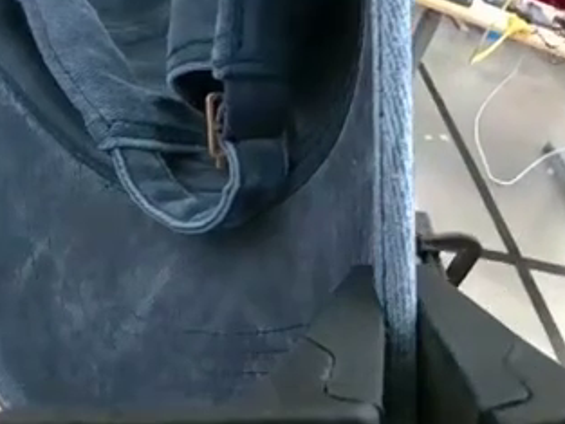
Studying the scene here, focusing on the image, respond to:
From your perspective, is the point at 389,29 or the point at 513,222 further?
the point at 513,222

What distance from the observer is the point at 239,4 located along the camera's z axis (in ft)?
0.455

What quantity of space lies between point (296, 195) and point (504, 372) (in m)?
0.086

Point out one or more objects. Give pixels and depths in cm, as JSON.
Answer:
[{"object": "hat", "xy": [387, 267], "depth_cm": 8.9}]

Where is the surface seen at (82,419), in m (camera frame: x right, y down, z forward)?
(-0.012, 0.013, 0.037)

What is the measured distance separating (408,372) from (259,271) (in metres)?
0.068

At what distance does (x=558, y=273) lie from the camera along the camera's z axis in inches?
94.35

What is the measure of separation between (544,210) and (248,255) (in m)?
2.909

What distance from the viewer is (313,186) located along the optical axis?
0.460ft

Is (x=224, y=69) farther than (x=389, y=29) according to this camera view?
Yes

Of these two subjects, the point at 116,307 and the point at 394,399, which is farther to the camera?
the point at 116,307

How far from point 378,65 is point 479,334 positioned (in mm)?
44

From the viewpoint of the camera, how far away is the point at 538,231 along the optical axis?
2.603 meters

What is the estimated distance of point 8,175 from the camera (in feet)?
0.581

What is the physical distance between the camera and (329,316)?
0.081 metres

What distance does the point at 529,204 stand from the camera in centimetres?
275.8

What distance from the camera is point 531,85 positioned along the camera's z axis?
4011mm

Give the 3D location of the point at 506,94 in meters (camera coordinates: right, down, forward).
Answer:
(1.485, -0.777, 3.720)
